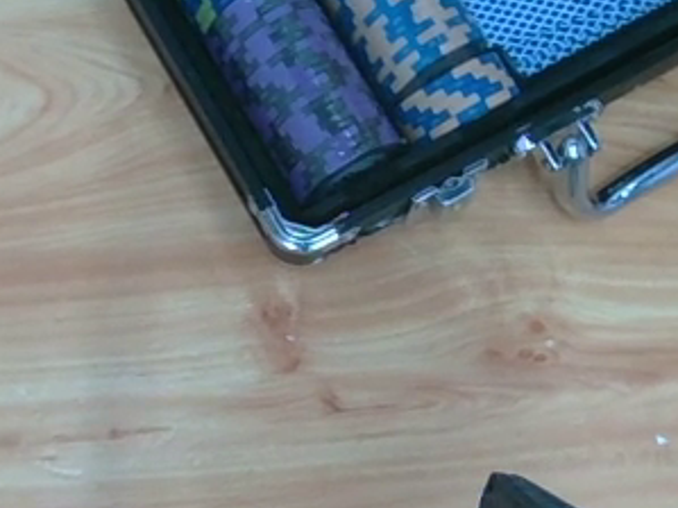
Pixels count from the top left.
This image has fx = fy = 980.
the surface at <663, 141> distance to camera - 384 mm
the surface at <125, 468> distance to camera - 327 mm
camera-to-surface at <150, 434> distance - 332 mm
